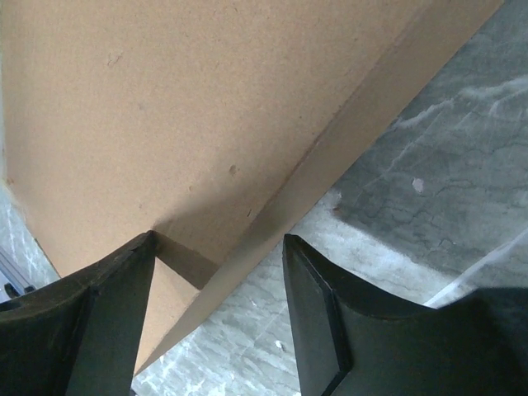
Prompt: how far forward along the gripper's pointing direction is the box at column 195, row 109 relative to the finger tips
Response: Along the tool axis, the box sits beyond the tool tip by 6 mm.

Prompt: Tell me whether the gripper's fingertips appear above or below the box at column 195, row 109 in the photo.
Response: The gripper's fingertips appear below the box at column 195, row 109 in the photo.

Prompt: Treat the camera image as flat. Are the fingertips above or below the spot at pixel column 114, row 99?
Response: In the camera image, the fingertips are below the spot at pixel column 114, row 99.

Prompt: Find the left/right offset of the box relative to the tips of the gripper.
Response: I need to move sideways to line up with the box, and the move is 6 mm left.

